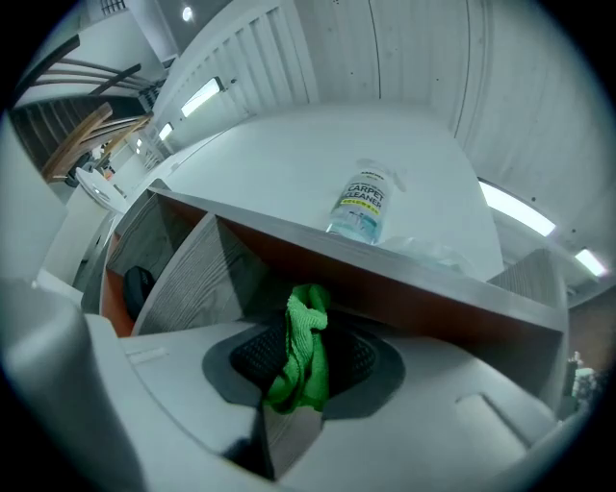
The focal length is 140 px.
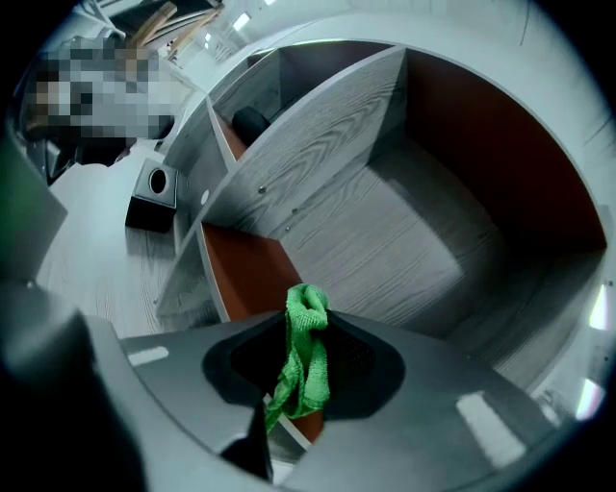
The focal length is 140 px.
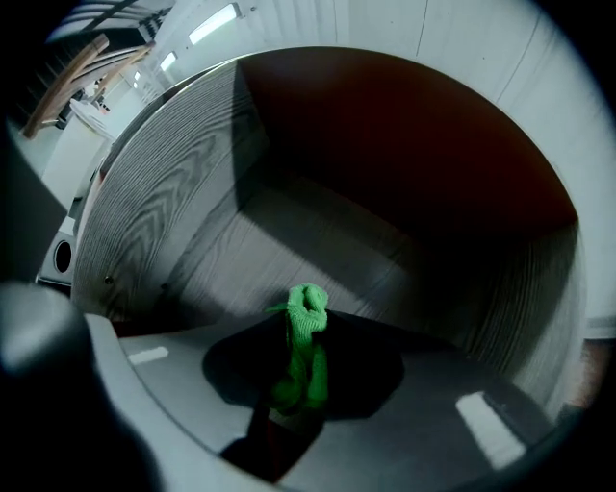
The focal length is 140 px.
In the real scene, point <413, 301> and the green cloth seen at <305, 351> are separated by eleven centimetres, point to point.
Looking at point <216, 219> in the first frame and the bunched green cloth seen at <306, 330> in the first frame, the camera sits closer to the bunched green cloth seen at <306, 330> in the first frame.
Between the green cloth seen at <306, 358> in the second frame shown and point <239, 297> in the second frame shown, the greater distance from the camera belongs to point <239, 297> in the second frame shown.
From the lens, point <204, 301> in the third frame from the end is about eleven centimetres away.
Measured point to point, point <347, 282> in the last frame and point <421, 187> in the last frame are ten centimetres apart.
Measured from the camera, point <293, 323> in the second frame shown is eight centimetres away.
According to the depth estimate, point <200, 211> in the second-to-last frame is forty-one centimetres from the camera.
